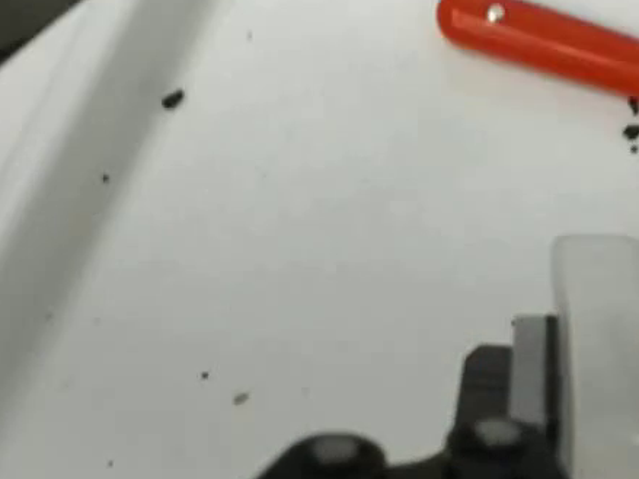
**How much distance separates the camera from the red-handled spoon at [607, 53]?**
27.7 cm.

**The spot at [232, 185] is how far from the camera?**
30.0 cm.

**Say the depth of the spot at [32, 299].**
28.9 cm.

